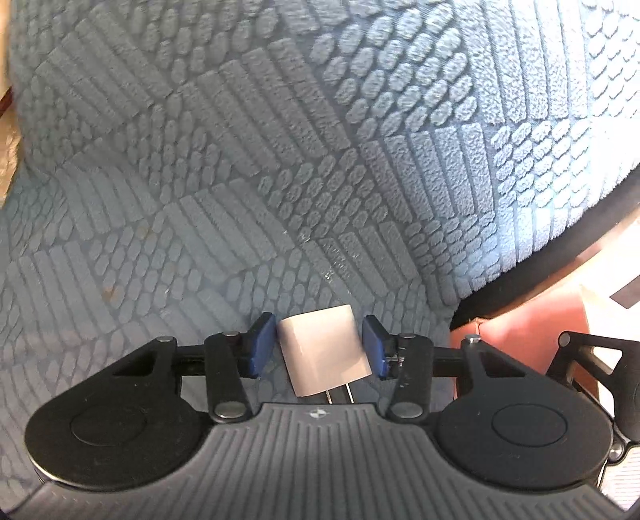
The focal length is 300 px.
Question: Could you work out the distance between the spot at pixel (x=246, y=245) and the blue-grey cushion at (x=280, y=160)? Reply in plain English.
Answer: Around 2.2 inches.

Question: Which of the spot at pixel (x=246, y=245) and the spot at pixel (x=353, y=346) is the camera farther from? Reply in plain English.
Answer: The spot at pixel (x=246, y=245), by depth.

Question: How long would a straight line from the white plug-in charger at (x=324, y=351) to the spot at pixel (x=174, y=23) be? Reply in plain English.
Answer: Looks like 6.4 inches.

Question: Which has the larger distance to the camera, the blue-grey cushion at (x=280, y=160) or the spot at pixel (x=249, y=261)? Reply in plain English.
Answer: The spot at pixel (x=249, y=261) is further away.

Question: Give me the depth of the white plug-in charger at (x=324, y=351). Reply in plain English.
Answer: Close to 5.4 inches.

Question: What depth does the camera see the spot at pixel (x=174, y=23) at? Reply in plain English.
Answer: Approximately 3.4 inches.

